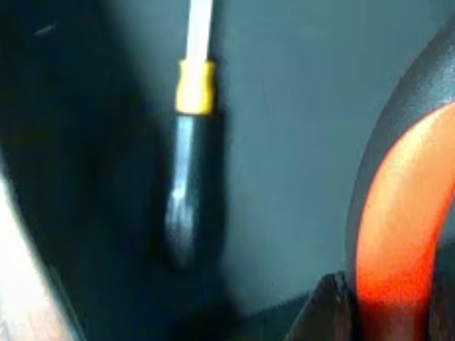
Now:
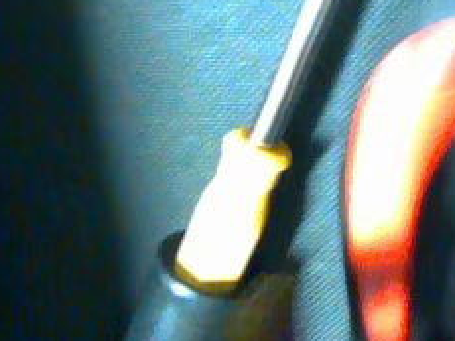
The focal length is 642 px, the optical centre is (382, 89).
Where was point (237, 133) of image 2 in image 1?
[189, 60]
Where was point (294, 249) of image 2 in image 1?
[224, 105]
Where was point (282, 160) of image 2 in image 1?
[208, 63]
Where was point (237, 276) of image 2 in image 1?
[204, 113]
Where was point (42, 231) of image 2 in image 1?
[123, 132]
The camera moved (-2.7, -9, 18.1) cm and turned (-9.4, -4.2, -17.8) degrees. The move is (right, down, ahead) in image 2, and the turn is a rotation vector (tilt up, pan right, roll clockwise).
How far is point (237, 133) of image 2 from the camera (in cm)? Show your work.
Same point in image 1: (189, 60)
Lens distortion: small
Corrected for the turn = (189, 60) rotated by (9.4, 4.2, 17.8) degrees = (269, -96)
Shift in y = -96 - 133 = -229 px
Pixels from centre = -96 - 89 = -185 px
Depth = (focal length * move down - pixels from centre * move ahead) / shift = (642 * (-9) - (-185) * 18.1) / (-229) = (-5778 - (-3348.5)) / (-229) = -2429.5 / (-229) = 10.6 cm
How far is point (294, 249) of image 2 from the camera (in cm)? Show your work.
Same point in image 1: (224, 105)
Lens distortion: small
Corrected for the turn = (224, 105) rotated by (9.4, 4.2, 17.8) degrees = (289, -41)
Shift in y = -41 - 249 = -290 px
Pixels from centre = -41 - 89 = -130 px
Depth = (focal length * move down - pixels from centre * move ahead) / shift = (642 * (-9) - (-130) * 18.1) / (-290) = (-5778 - (-2353)) / (-290) = -3425 / (-290) = 11.8 cm
